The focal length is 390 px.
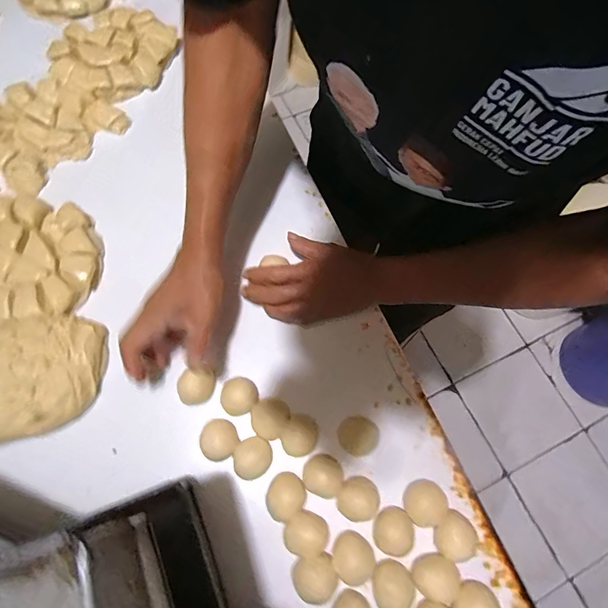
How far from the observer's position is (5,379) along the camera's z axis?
42.8 cm

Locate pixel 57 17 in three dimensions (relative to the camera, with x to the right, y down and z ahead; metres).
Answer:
(-0.409, -0.473, 0.638)

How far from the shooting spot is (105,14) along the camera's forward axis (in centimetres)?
64.5

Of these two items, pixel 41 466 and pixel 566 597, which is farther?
pixel 566 597

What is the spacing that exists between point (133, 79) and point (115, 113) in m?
0.06

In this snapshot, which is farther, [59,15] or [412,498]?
[59,15]

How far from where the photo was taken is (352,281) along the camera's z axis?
45.8 centimetres

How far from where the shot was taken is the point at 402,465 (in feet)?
1.49

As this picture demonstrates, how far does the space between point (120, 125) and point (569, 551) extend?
1564 mm

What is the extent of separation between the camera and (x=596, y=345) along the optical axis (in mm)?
1050

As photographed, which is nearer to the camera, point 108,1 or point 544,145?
point 544,145

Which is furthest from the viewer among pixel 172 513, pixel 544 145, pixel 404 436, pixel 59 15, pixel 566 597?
pixel 566 597

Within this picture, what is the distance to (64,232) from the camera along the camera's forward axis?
1.667 ft

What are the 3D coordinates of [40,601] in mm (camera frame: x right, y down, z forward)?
(-140, 158, 205)

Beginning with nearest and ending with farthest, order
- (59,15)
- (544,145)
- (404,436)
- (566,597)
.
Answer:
(544,145), (404,436), (59,15), (566,597)

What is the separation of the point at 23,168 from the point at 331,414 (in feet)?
1.79

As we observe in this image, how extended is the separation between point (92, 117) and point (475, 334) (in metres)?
1.22

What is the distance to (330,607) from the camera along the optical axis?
405 millimetres

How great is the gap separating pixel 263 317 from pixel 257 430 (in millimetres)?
142

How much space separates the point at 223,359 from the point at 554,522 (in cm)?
127.6

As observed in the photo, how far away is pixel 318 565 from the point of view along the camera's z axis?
0.40 m

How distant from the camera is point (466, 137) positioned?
26.0 centimetres

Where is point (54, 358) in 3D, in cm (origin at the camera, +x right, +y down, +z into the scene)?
(-28.4, 6.2, 44.0)
